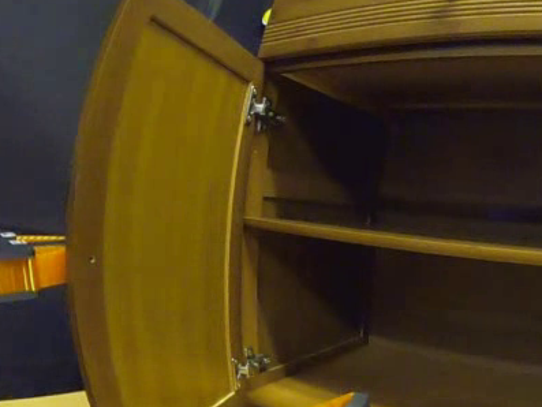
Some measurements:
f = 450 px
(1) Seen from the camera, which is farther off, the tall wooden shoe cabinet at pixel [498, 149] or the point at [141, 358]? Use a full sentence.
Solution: In this photo, of the tall wooden shoe cabinet at pixel [498, 149] and the point at [141, 358], the more distant one is the tall wooden shoe cabinet at pixel [498, 149].
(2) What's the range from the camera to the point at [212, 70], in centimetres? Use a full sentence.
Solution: In this image, the depth of the point at [212, 70] is roughly 49.5 cm.
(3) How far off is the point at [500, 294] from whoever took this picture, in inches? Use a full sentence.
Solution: The distance between the lens and the point at [500, 294] is 27.5 in.
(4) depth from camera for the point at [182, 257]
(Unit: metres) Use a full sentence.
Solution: The camera sees the point at [182, 257] at a depth of 0.496 m.
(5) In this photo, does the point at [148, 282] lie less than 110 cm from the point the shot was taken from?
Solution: Yep
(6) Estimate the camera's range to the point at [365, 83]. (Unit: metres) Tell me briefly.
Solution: The point at [365, 83] is at a depth of 0.591 m.
